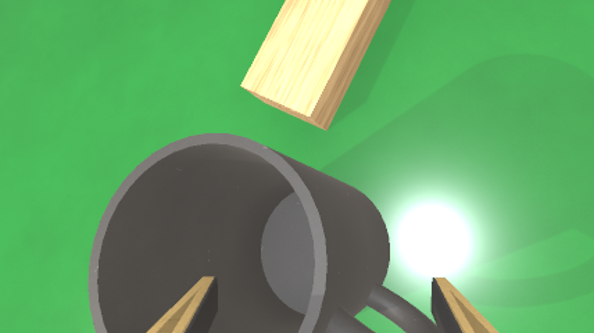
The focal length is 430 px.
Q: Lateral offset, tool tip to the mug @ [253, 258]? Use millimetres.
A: 35 mm left to line up with the mug @ [253, 258].
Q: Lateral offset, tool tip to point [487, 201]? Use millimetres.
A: 74 mm right to line up with point [487, 201].
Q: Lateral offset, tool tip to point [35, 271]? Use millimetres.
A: 171 mm left to line up with point [35, 271].
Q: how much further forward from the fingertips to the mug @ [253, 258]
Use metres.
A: 0.079 m along the approach axis.
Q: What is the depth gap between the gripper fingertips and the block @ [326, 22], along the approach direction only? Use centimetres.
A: 9.7 cm from the fingertips.
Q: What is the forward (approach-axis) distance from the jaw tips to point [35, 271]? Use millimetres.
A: 124 mm or so.
